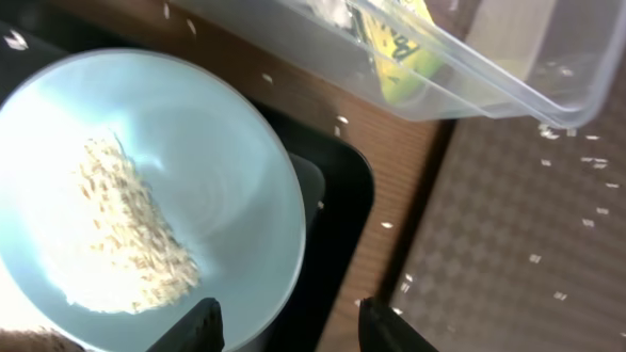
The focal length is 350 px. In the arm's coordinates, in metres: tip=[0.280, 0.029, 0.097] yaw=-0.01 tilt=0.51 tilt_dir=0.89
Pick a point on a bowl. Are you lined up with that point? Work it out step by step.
Bowl: pixel (131, 94)
Where the gripper would land: (238, 251)
Gap right in the picture: about -0.046 m
Gap up in the picture: about 0.071 m
Picture right, in the arm's axes = (cos(yaw), sin(yaw)) = (cos(-0.01), sin(-0.01)) = (1.000, -0.010)
Picture up, in the arm's axes = (-sin(yaw), cos(yaw)) = (0.010, 1.000)
Move = gap right * picture right + gap up * picture up = -0.046 * (1.000, -0.010) + 0.071 * (0.010, 1.000) = (-0.045, 0.071) m
Goal = tip + move = (0.280, 0.029) + (-0.045, 0.071) = (0.235, 0.100) m
Length of the move = sqrt((-0.045)^2 + 0.071^2) = 0.084 m
Lined up (within 0.02 m)? 0.084 >= 0.02, so no
